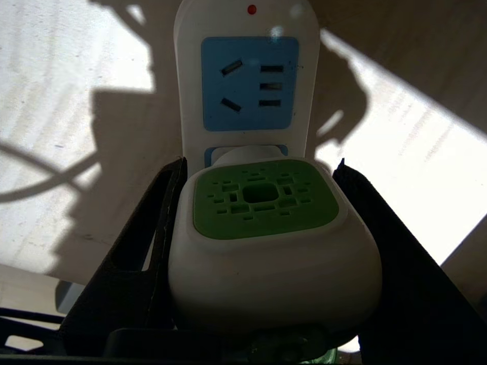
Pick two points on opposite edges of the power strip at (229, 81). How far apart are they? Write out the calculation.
Real size ≈ 4.8 cm
Edge pixels: (178, 86), (315, 75)
Apparent size = √((315 - 178)² + (86 - 75)²) = 137 px
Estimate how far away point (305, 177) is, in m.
0.088
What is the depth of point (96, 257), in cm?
19.9
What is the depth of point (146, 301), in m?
0.069
